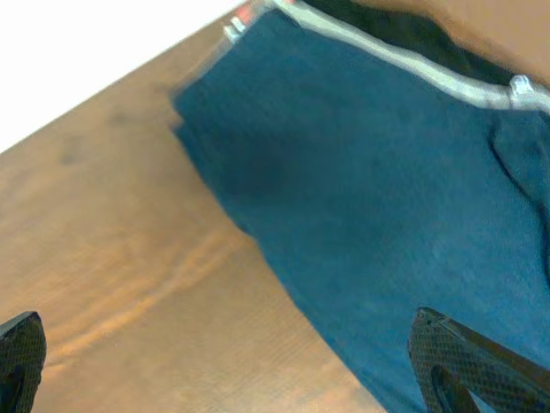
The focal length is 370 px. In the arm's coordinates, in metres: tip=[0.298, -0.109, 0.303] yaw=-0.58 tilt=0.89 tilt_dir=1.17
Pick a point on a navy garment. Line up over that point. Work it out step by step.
Navy garment: at (408, 195)
Spot straight below the gripper: (289, 370)
Gap right in the image: about 0.140 m
Gap up in the image: about 0.174 m
Image right, in the arm's axes = (cos(yaw), sin(yaw)) = (cos(-0.58), sin(-0.58)) = (0.836, -0.548)
Image up, in the arm's axes = (-sin(yaw), cos(yaw)) = (0.548, 0.836)
Move = gap right * image right + gap up * image up = 0.140 * (0.836, -0.548) + 0.174 * (0.548, 0.836) = (0.212, 0.069) m
Goal = tip + move = (0.298, -0.109) + (0.212, 0.069) = (0.510, -0.040) m
Distance to move = sqrt(0.212^2 + 0.069^2) = 0.223 m
Lined up before the move (within 0.02 m)? 0.223 >= 0.02, so no
